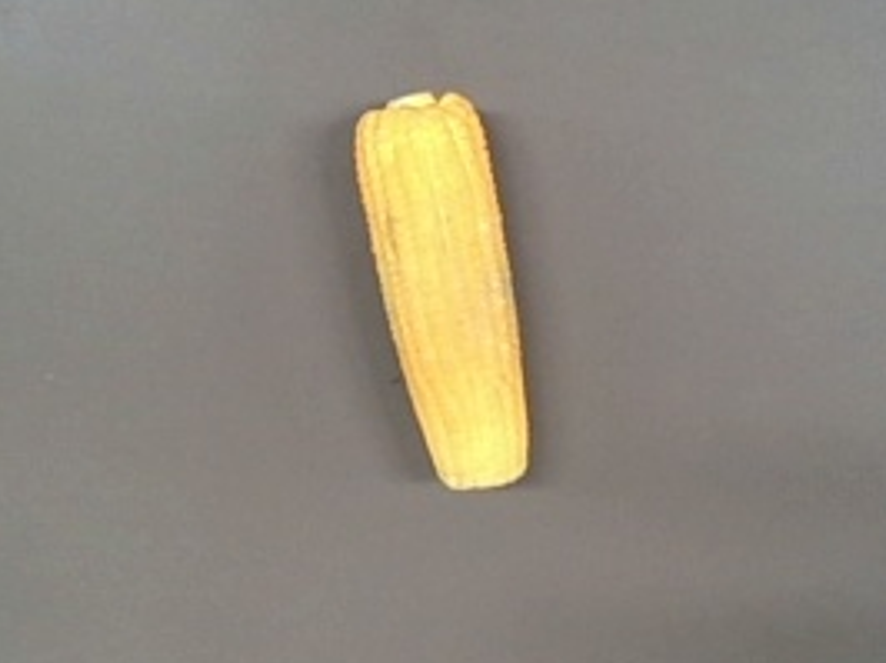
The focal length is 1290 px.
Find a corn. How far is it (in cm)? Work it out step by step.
Pixel: (428, 188)
Edges: (409, 99), (489, 484)
Apparent size = sqrt((489 - 409)^2 + (484 - 99)^2) = 393 px
Physical size: about 15.1 cm
Depth = focal length * physical size / apparent size = 1290 * 15.1 / 393 = 49.6 cm
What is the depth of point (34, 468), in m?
0.535
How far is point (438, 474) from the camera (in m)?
0.540
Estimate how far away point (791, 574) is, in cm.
55.2
